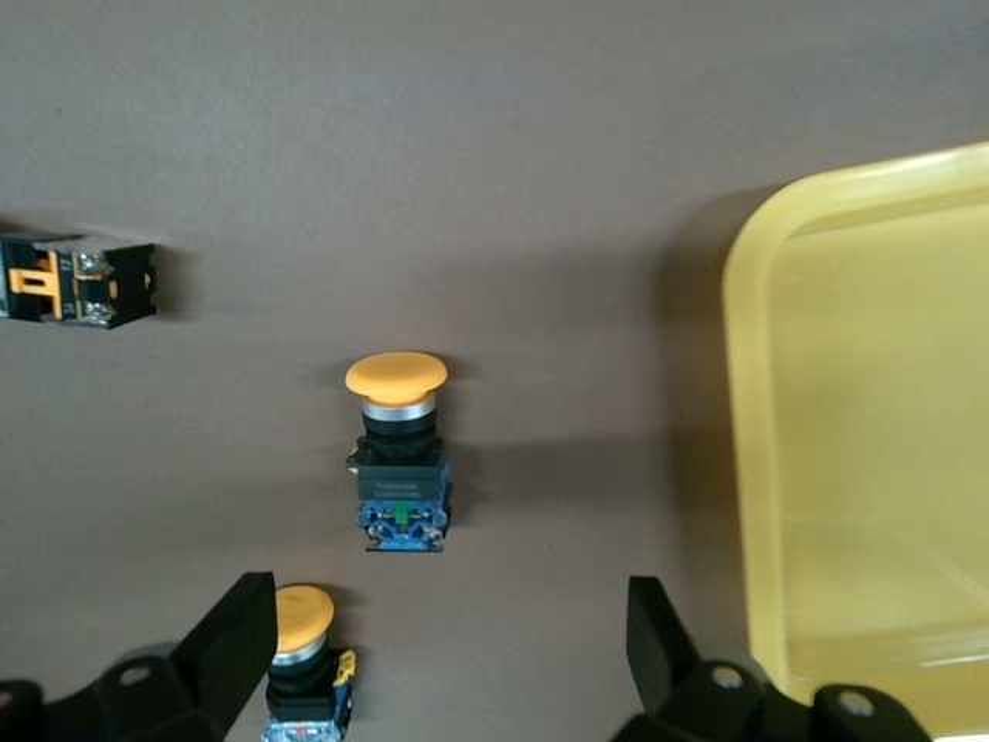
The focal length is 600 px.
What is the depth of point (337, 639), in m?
0.294
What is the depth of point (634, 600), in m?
0.141
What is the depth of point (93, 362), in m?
0.255
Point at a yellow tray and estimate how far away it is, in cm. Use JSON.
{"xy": [856, 277], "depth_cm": 23.8}
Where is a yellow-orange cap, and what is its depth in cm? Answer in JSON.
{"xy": [393, 379], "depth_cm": 22.3}
